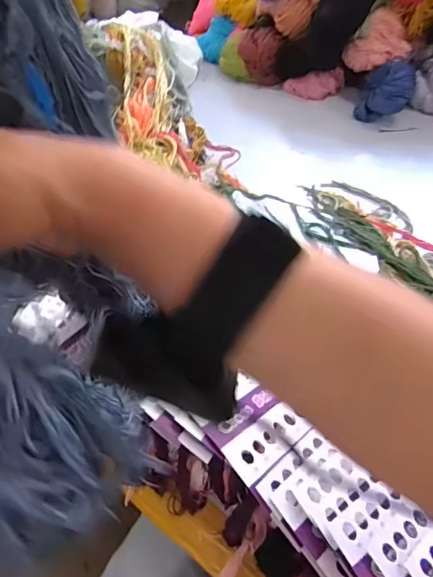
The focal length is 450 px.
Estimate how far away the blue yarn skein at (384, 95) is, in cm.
78.1
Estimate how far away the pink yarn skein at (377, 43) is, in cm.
78.6
